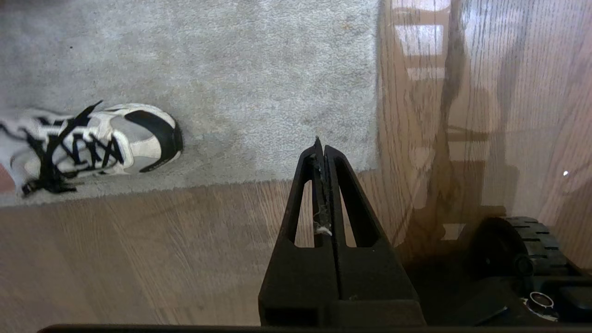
Do you think the point at (149, 25) or the point at (157, 319) is closer to the camera?

point at (149, 25)

how far between the point at (149, 25) and the point at (265, 249)
Use centimetres. Digits only.

41.1

The point at (17, 146) and the point at (22, 78): which of them is farther from the lens?

point at (22, 78)

Looking at this photo, what's the depth of the point at (184, 137) in centimetres? Digits only.

47.5

Between the point at (265, 249) and the point at (207, 156), what's closest to the camera?

point at (207, 156)

Please determine how far apart the point at (157, 319) and the point at (184, 137) are. Use centimetres. Digits only.

43.6

